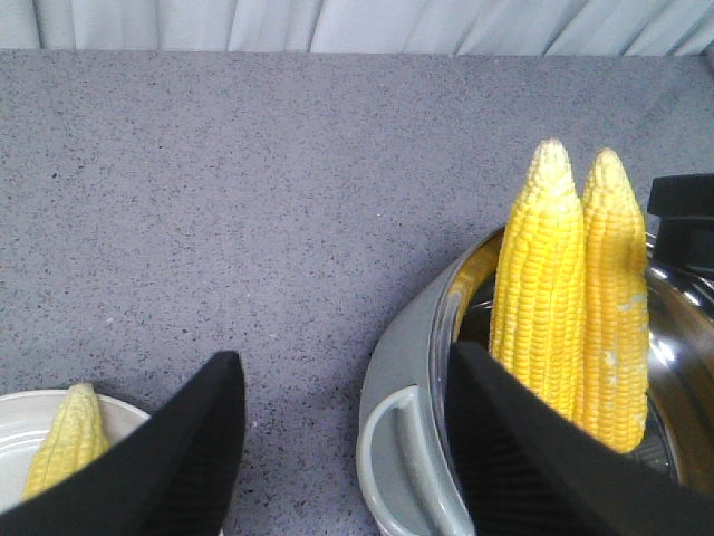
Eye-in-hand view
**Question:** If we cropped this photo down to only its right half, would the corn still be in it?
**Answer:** yes

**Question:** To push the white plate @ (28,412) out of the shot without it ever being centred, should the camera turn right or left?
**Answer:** right

